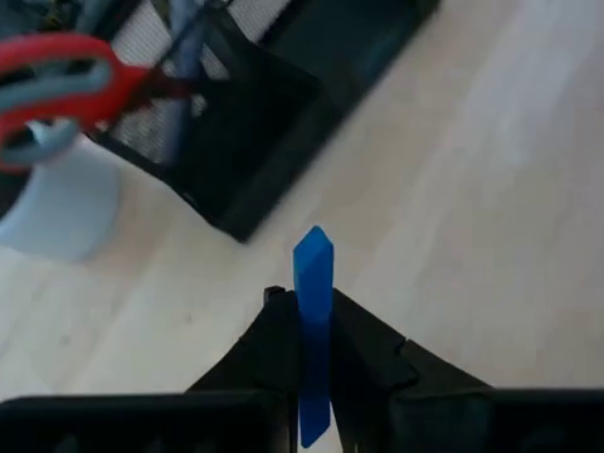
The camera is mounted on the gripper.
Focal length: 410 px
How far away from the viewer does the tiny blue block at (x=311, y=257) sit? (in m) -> 0.090 metres.
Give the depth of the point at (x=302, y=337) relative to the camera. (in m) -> 0.085 metres.
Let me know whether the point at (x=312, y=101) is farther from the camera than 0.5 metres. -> Nope.
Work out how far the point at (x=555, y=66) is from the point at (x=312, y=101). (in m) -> 0.137 metres.
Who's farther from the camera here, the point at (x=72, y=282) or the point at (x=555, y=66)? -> The point at (x=72, y=282).
